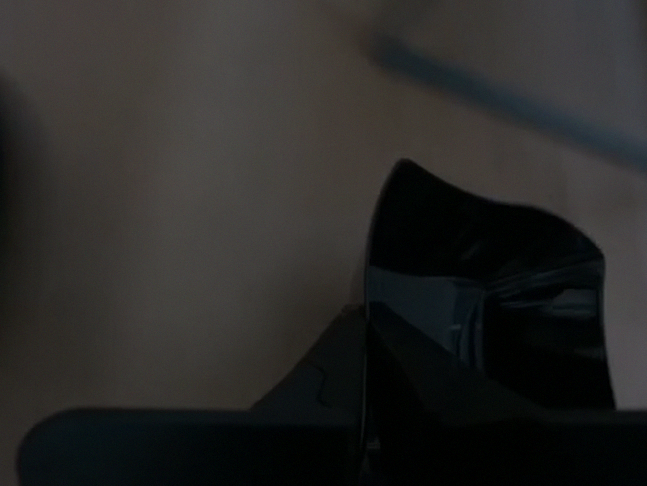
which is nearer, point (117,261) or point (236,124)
point (117,261)
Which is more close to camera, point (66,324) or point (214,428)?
point (214,428)
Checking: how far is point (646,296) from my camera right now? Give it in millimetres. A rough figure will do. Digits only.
216
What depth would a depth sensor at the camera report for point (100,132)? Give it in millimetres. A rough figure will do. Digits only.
133
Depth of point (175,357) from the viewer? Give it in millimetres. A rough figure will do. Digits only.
124
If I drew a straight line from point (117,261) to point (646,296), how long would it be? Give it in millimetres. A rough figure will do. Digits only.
238
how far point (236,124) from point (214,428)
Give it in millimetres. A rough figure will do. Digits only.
132
